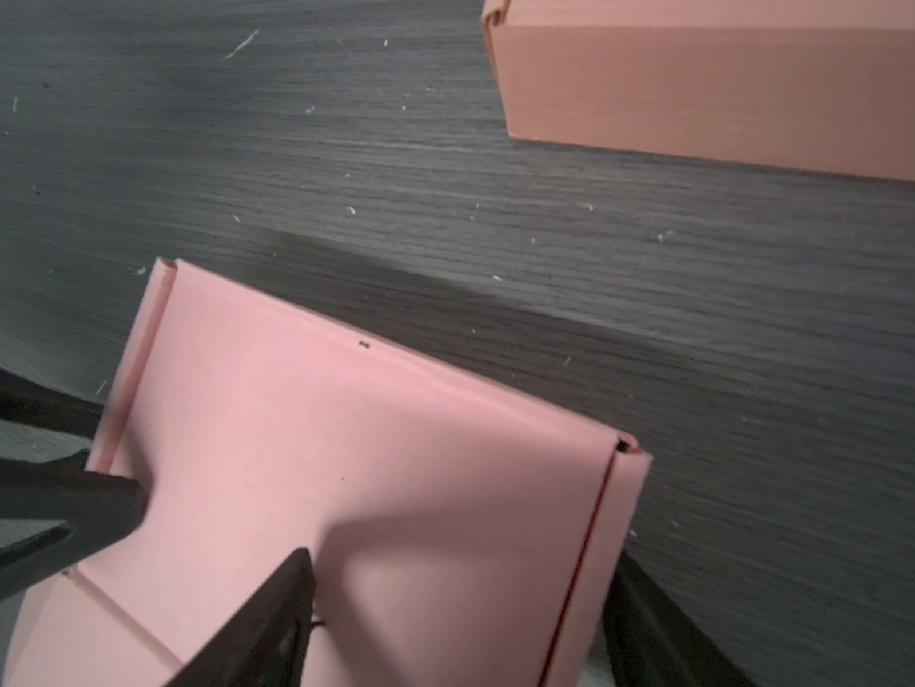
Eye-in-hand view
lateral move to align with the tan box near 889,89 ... Right by 98 mm.
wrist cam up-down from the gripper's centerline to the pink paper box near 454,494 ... Up by 19 mm.
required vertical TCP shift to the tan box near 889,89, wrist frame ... Up by 97 mm.
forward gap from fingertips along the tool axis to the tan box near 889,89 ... 38 mm.
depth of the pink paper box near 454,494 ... 88 mm.
